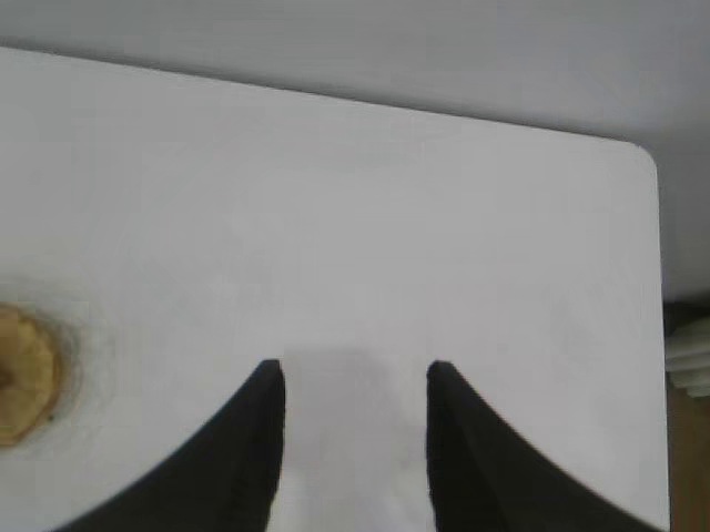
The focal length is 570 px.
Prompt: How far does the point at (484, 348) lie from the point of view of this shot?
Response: approximately 49.4 cm

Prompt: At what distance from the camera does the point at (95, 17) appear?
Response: approximately 50.5 cm

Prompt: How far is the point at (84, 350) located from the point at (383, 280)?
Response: approximately 25.3 cm

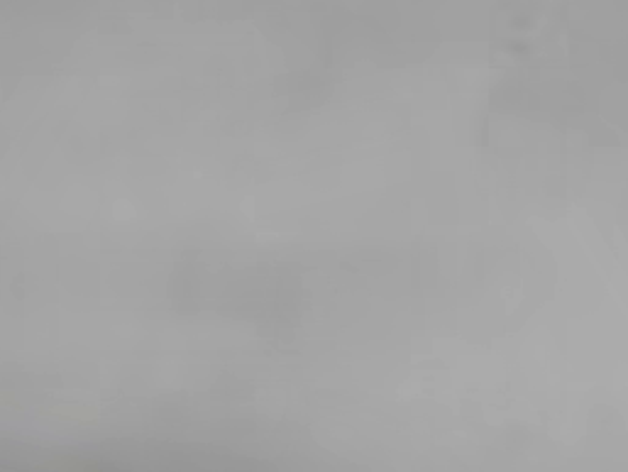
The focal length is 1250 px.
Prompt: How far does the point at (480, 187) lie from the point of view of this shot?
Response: approximately 39.4 cm

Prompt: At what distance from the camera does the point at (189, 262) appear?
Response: approximately 37.1 cm

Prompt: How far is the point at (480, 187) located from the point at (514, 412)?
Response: approximately 7.8 cm

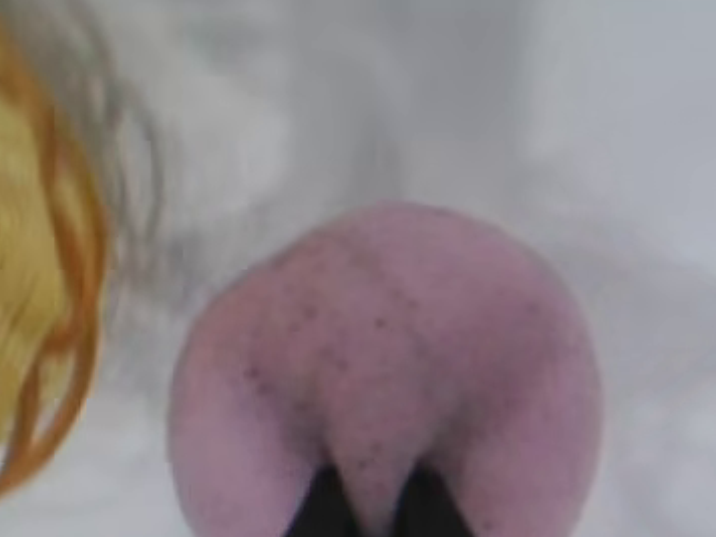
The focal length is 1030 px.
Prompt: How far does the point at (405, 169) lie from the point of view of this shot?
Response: approximately 19.6 cm

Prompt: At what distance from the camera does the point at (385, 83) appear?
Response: approximately 19.2 cm

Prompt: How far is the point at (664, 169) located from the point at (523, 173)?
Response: approximately 2.7 cm

